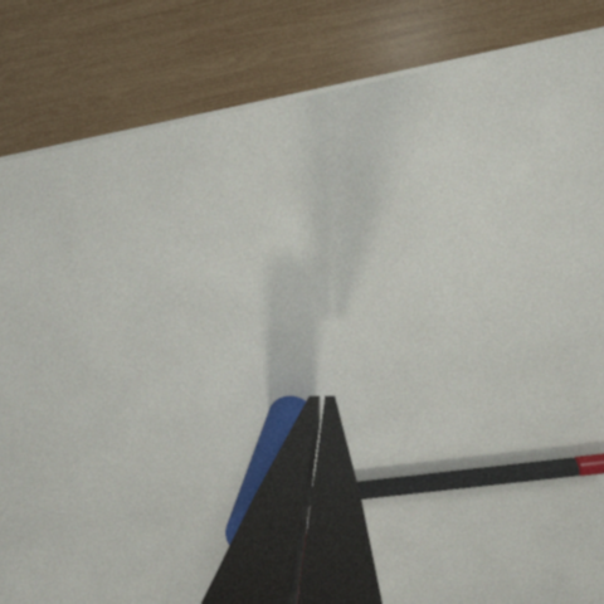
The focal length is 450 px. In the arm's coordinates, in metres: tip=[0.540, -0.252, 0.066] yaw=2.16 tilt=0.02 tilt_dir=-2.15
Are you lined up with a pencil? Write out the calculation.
Pencil: at (486, 476)
Where the gripper would land: (328, 369)
Error right in the image: about 0.070 m
Error up in the image: about -0.047 m
Image right, in the arm's axes = (cos(yaw), sin(yaw)) = (cos(2.16), sin(2.16)) = (-0.556, 0.831)
Image up, in the arm's axes = (-sin(yaw), cos(yaw)) = (-0.831, -0.556)
Move = error right * image right + error up * image up = 0.070 * (-0.556, 0.831) + (-0.047) * (-0.831, -0.556) = (0.000, 0.084) m
Target = tip + move = (0.540, -0.252) + (0.000, 0.084) = (0.540, -0.168) m
Distance to move = sqrt(0.000^2 + 0.084^2) = 0.084 m
Lined up (within 0.02 m)? 0.084 >= 0.02, so no
